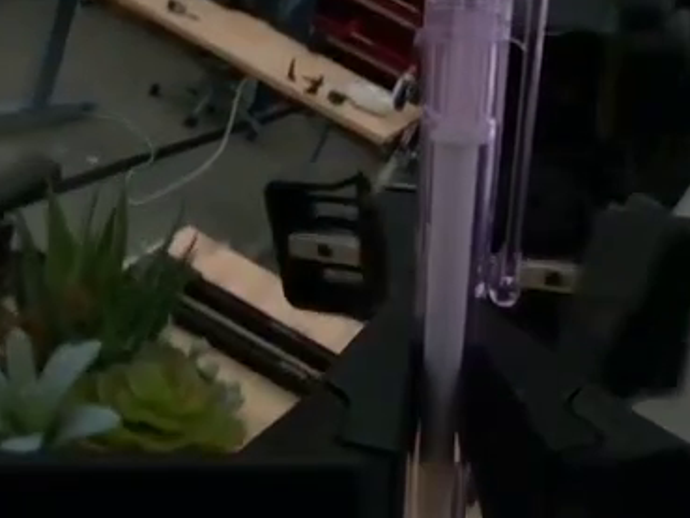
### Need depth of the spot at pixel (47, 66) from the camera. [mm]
Approximately 2541 mm.

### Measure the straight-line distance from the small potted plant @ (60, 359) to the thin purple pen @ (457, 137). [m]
Approximately 0.174 m.

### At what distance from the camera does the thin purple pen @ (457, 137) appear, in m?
Approximately 0.077 m.

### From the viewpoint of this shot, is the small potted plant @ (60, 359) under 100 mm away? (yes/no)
No.

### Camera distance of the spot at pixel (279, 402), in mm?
Approximately 592 mm.

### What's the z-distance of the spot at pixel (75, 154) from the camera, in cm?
Approximately 234.4 cm.

